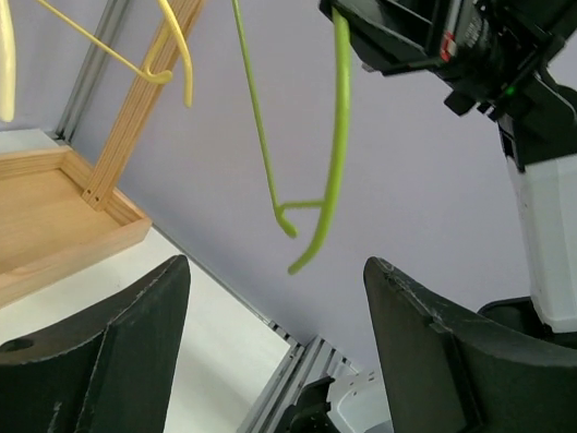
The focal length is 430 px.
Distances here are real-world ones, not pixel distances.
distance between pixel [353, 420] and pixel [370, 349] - 37 centimetres
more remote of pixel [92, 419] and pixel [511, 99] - pixel [511, 99]
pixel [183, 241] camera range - 92 centimetres
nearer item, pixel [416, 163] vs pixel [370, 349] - pixel [416, 163]
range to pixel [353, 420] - 52 centimetres
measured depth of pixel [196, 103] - 84 centimetres
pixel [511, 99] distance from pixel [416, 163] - 40 centimetres
